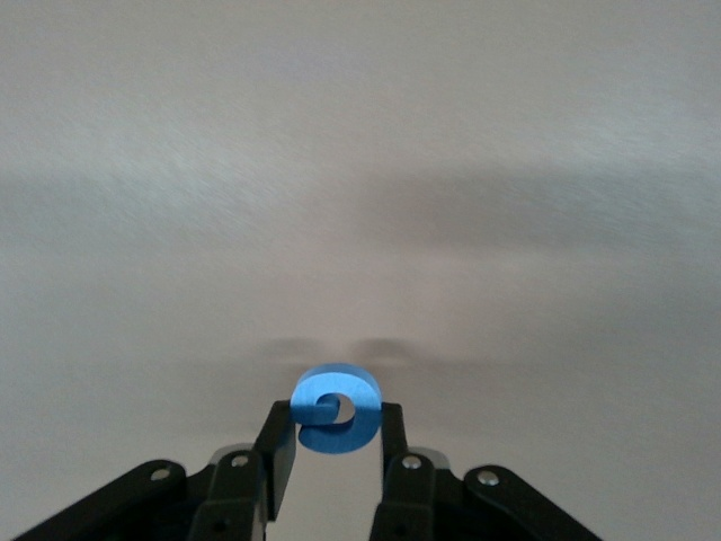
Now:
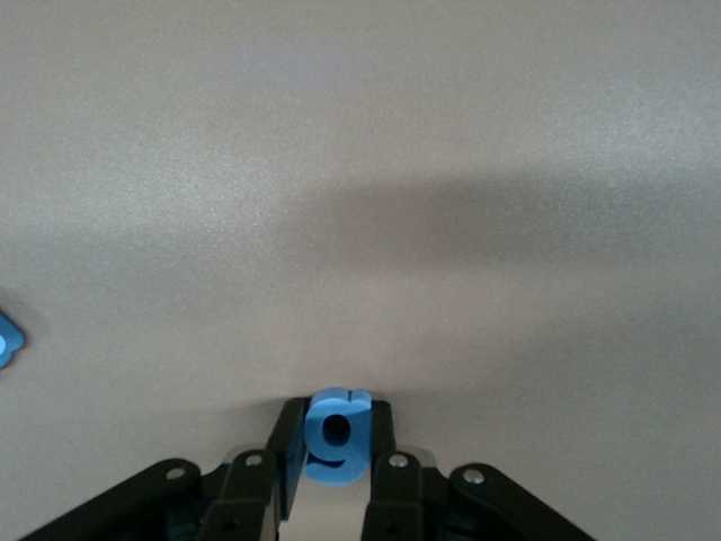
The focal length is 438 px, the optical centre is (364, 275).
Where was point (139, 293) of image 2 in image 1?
[39, 423]
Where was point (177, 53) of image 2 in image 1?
[73, 257]
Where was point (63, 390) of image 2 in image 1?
out of view
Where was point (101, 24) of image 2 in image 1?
[16, 230]
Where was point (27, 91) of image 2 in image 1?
out of view
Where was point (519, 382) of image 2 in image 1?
[324, 514]
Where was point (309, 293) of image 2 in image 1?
[168, 436]
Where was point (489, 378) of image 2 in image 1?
[301, 509]
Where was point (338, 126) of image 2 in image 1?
[192, 322]
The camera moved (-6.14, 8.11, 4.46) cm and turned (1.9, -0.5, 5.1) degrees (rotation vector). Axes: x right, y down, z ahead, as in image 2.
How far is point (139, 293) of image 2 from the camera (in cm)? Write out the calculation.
Same point in image 1: (39, 423)
Lens distortion: small
With the camera's turn undone = (39, 423) rotated by (-1.9, 0.5, -5.1) degrees = (56, 467)
Parallax in y = 467 - 293 = 174 px
Pixels from centre = 467 - 275 = 192 px
Depth = (focal length × move down - pixels from centre × move ahead) / parallax = (438 × 8.11 - 192 × 4.46) / 174 = (3552.18 - 856.32) / 174 = 2695.86 / 174 = 15.5 cm
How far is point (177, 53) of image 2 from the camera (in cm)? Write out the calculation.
Same point in image 1: (73, 257)
Lens distortion: small
With the camera's turn undone = (73, 257) rotated by (-1.9, 0.5, -5.1) degrees = (79, 297)
Parallax in y = 297 - 53 = 244 px
Pixels from centre = 297 - 275 = 22 px
Depth = (focal length × move down - pixels from centre × move ahead) / parallax = (438 × 8.11 - 22 × 4.46) / 244 = (3552.18 - 98.12) / 244 = 3454.06 / 244 = 14.2 cm
